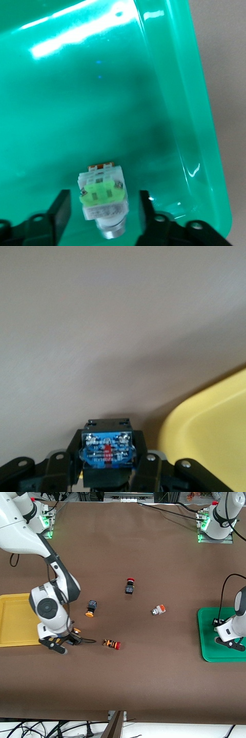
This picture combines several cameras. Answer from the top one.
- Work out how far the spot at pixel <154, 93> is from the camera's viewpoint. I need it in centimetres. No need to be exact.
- 16 cm
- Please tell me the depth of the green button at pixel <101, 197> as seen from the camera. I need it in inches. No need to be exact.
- 6 in
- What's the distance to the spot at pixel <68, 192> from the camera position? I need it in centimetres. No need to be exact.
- 15 cm
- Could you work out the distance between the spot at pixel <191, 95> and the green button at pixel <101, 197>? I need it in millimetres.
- 103 mm
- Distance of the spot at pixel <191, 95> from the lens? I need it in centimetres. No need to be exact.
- 14 cm
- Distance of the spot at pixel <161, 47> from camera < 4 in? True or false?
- false
